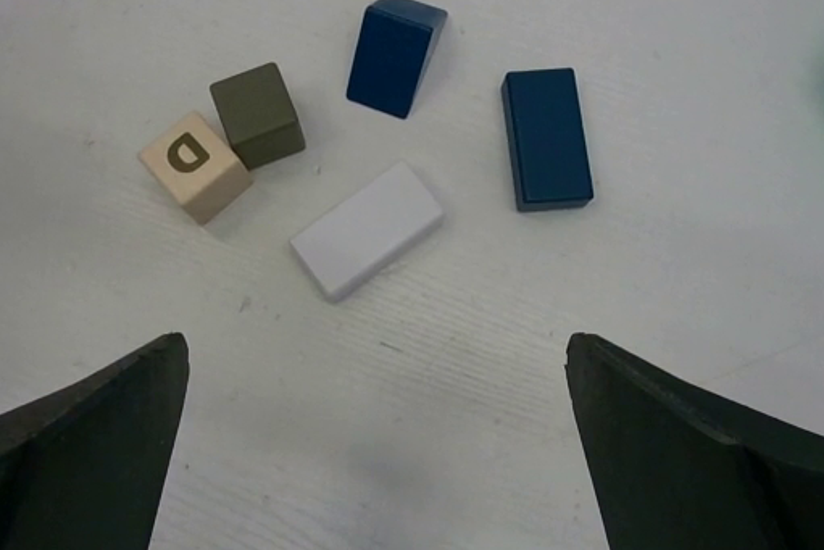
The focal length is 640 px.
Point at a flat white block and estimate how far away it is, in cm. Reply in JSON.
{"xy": [366, 228], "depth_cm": 25.8}
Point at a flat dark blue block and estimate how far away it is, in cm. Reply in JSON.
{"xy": [550, 137], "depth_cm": 26.3}
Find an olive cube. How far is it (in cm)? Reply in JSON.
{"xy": [258, 115], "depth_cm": 24.9}
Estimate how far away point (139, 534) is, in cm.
11.8
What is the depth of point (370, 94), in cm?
27.6
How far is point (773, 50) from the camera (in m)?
0.285
